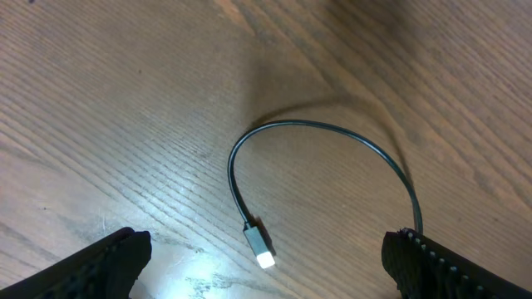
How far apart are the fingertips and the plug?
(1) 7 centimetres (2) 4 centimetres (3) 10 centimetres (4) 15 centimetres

4

